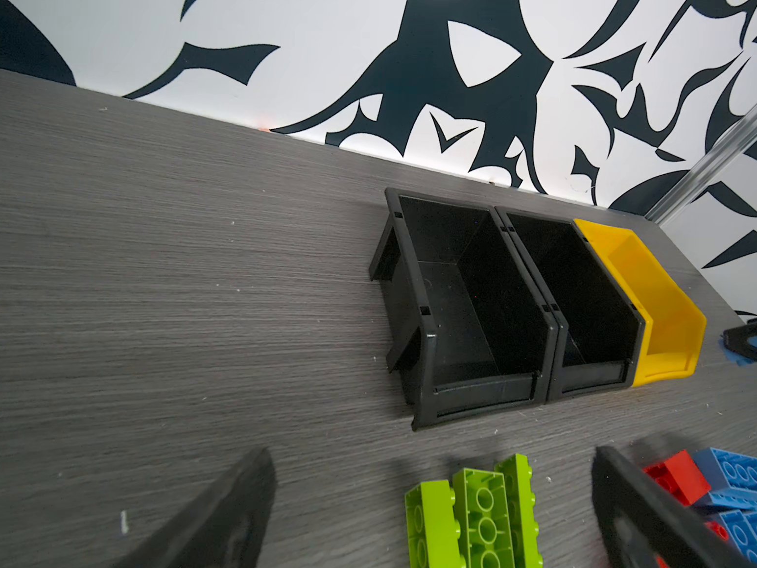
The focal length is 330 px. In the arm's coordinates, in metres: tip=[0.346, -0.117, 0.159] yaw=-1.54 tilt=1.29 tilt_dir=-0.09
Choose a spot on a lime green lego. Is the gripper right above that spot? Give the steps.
Lime green lego: at (477, 486)
Spot straight below the gripper: (333, 555)
Error right in the picture: about 0.092 m
Error up in the picture: about 0.039 m
Picture right, in the arm's axes = (cos(yaw), sin(yaw)) = (cos(-1.54), sin(-1.54)) = (0.031, -1.000)
Picture up, in the arm's axes = (-sin(yaw), cos(yaw)) = (1.000, 0.031)
Move = error right * picture right + error up * picture up = 0.092 * (0.031, -1.000) + 0.039 * (1.000, 0.031) = (0.042, -0.091) m
Target = tip + move = (0.346, -0.117) + (0.042, -0.091) = (0.388, -0.208) m
Length of the move = sqrt(0.042^2 + (-0.091)^2) = 0.100 m
Lined up (within 0.02 m)? 0.100 >= 0.02, so no
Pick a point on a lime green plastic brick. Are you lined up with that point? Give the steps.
Lime green plastic brick: at (438, 564)
Spot straight below the gripper: (333, 555)
Error right in the picture: about 0.052 m
Error up in the picture: about -0.006 m
Picture right, in the arm's axes = (cos(yaw), sin(yaw)) = (cos(-1.54), sin(-1.54)) = (0.031, -1.000)
Picture up, in the arm's axes = (-sin(yaw), cos(yaw)) = (1.000, 0.031)
Move = error right * picture right + error up * picture up = 0.052 * (0.031, -1.000) + (-0.006) * (1.000, 0.031) = (-0.004, -0.052) m
Target = tip + move = (0.346, -0.117) + (-0.004, -0.052) = (0.342, -0.169) m
Length of the move = sqrt((-0.004)^2 + (-0.052)^2) = 0.052 m
Lined up (within 0.02 m)? 0.052 >= 0.02, so no
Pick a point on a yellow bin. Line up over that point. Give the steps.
Yellow bin: at (673, 335)
Spot straight below the gripper: (333, 555)
Error right in the picture: about 0.358 m
Error up in the picture: about 0.206 m
Picture right, in the arm's axes = (cos(yaw), sin(yaw)) = (cos(-1.54), sin(-1.54)) = (0.031, -1.000)
Picture up, in the arm's axes = (-sin(yaw), cos(yaw)) = (1.000, 0.031)
Move = error right * picture right + error up * picture up = 0.358 * (0.031, -1.000) + 0.206 * (1.000, 0.031) = (0.217, -0.352) m
Target = tip + move = (0.346, -0.117) + (0.217, -0.352) = (0.563, -0.469) m
Length of the move = sqrt(0.217^2 + (-0.352)^2) = 0.414 m
Lined up to begin with (within 0.02 m)? 0.414 >= 0.02, so no
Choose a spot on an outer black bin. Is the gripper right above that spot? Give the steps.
Outer black bin: at (474, 327)
Spot straight below the gripper: (333, 555)
Error right in the picture: about 0.109 m
Error up in the picture: about 0.180 m
Picture right, in the arm's axes = (cos(yaw), sin(yaw)) = (cos(-1.54), sin(-1.54)) = (0.031, -1.000)
Picture up, in the arm's axes = (-sin(yaw), cos(yaw)) = (1.000, 0.031)
Move = error right * picture right + error up * picture up = 0.109 * (0.031, -1.000) + 0.180 * (1.000, 0.031) = (0.183, -0.103) m
Target = tip + move = (0.346, -0.117) + (0.183, -0.103) = (0.529, -0.220) m
Length of the move = sqrt(0.183^2 + (-0.103)^2) = 0.210 m
Lined up (within 0.02 m)? 0.210 >= 0.02, so no
